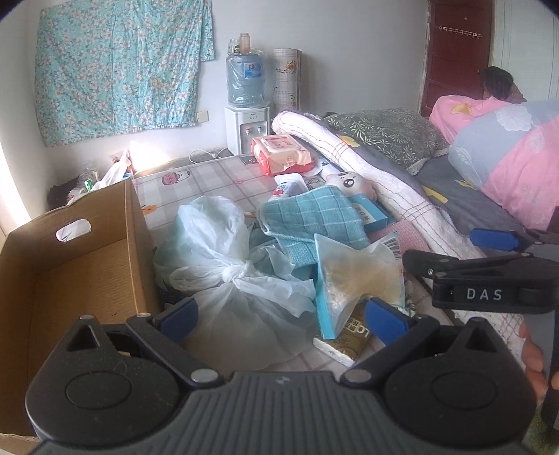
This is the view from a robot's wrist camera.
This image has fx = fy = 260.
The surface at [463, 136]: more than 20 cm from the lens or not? yes
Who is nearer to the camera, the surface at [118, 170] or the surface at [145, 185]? the surface at [145, 185]
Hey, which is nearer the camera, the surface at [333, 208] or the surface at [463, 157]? the surface at [333, 208]
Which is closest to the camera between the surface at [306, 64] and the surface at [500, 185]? the surface at [500, 185]
